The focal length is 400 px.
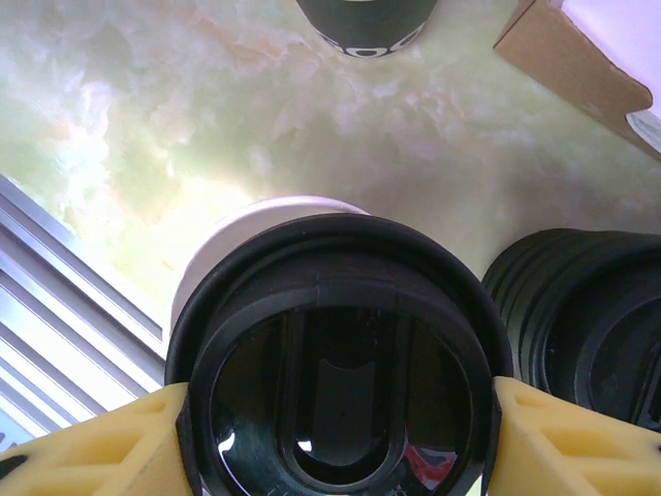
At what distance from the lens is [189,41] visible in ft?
0.734

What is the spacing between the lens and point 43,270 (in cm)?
25.2

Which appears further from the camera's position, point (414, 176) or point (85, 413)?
point (85, 413)

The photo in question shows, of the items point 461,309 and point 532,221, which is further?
point 532,221

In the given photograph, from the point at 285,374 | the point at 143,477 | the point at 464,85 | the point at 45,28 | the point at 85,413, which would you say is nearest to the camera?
the point at 143,477

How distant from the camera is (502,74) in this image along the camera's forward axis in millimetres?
209

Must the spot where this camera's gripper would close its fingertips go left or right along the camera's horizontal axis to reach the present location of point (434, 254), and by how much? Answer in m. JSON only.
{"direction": "right", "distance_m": 0.022}

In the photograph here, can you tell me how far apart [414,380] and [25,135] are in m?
0.274

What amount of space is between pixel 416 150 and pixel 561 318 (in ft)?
0.381

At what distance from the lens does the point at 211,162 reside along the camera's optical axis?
0.231 m

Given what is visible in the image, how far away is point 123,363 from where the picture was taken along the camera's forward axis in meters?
0.253

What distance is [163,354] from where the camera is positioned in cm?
25.0

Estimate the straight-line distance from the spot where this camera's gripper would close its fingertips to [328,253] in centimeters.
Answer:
3.5

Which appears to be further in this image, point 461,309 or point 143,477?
point 461,309

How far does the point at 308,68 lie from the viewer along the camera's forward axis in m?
0.219

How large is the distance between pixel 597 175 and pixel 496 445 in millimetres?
182

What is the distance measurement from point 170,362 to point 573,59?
7.38 inches

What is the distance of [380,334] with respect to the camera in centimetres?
8.5

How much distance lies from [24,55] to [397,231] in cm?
26.6

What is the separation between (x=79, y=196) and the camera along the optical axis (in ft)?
0.797

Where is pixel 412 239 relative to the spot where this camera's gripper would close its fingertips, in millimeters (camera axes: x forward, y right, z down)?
(2, 17, -39)

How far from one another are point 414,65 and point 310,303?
17.8cm

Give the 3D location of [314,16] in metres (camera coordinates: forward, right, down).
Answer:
(0.165, -0.008, -0.096)

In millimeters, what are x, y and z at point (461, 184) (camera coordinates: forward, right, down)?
(218, 69, -35)

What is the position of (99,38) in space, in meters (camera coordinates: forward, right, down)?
(0.229, -0.135, -0.121)

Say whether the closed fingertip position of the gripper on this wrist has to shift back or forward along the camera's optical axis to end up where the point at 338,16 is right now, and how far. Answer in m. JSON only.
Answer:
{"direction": "forward", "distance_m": 0.058}

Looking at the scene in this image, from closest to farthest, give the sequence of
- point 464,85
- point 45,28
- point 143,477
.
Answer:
1. point 143,477
2. point 464,85
3. point 45,28
